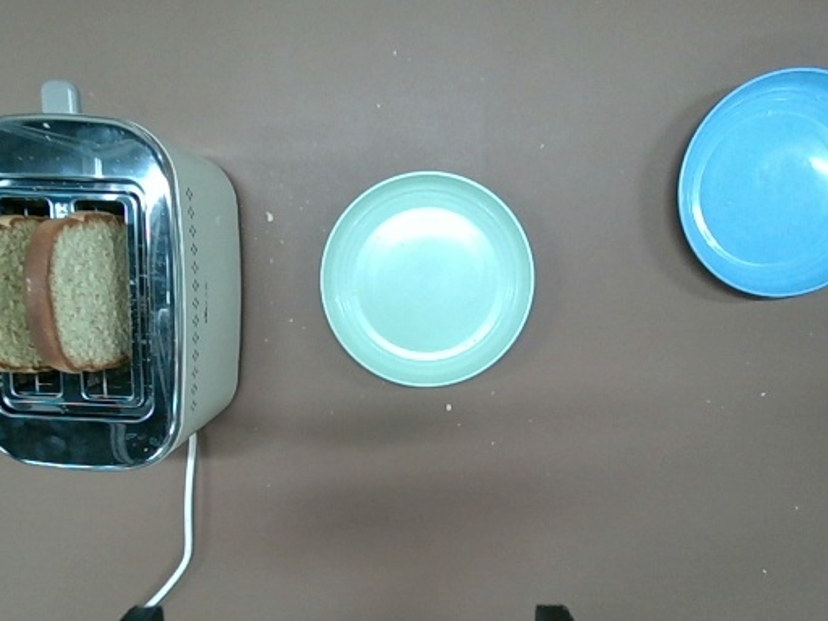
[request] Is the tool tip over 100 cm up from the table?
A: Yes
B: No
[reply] B
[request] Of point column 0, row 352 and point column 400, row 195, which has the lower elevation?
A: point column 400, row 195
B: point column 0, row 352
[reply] A
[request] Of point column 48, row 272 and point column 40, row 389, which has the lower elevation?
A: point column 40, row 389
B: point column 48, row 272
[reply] A
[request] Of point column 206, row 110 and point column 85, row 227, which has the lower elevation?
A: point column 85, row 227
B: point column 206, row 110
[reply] B
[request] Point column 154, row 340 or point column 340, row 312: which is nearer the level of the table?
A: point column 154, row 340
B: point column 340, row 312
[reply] B
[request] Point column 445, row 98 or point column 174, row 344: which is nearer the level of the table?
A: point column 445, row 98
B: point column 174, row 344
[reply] A
